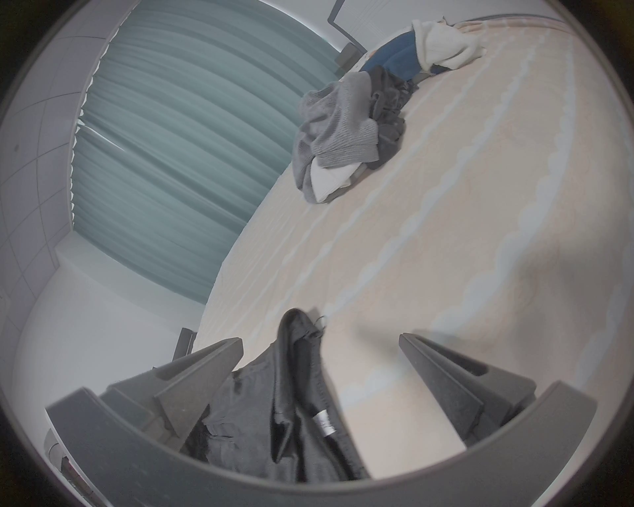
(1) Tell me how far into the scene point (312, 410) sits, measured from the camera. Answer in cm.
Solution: ~10.5 cm
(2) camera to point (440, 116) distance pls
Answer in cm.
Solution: ~14.8 cm
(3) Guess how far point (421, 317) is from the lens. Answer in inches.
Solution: ~3.7 in
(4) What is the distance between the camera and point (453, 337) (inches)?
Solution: ~2.9 in
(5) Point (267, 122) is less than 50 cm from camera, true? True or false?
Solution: false
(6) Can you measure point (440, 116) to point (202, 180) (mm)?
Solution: ~1680 mm
